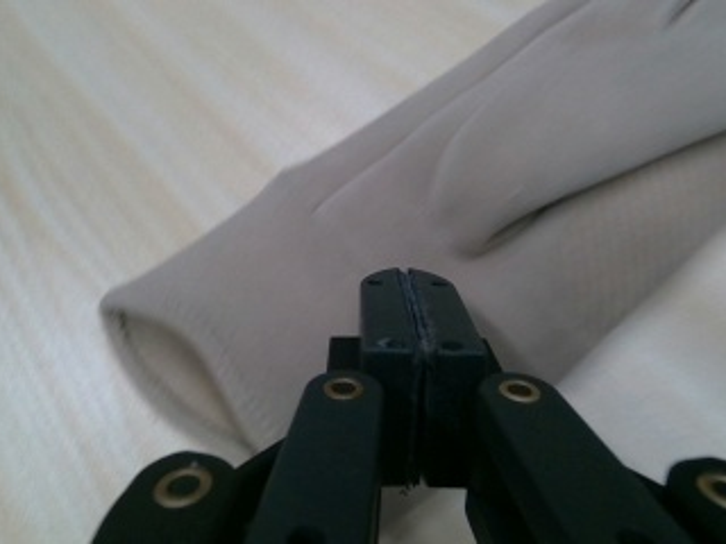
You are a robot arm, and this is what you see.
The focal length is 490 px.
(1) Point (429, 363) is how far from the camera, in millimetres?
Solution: 74 millimetres
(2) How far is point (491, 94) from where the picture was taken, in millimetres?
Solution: 148 millimetres
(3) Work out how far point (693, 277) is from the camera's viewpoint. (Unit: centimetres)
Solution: 11.7 centimetres
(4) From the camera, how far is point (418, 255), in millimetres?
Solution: 123 millimetres
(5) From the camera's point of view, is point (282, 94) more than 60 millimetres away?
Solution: yep
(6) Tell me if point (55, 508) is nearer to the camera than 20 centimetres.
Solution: yep
